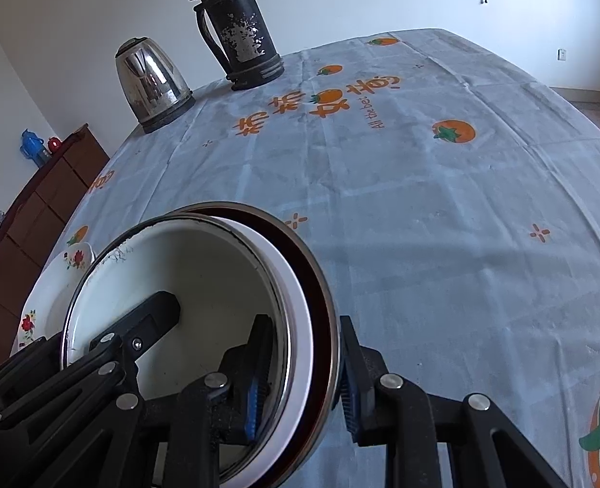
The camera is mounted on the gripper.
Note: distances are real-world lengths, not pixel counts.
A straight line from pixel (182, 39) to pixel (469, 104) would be 193.7 centimeters long.
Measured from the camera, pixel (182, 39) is 149.7 centimeters away.
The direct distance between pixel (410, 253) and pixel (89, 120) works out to 273.9 centimeters.
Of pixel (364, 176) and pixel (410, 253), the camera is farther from pixel (364, 176).
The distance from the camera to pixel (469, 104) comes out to 32.2 centimeters.
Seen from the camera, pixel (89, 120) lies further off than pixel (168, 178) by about 147.1 centimeters.
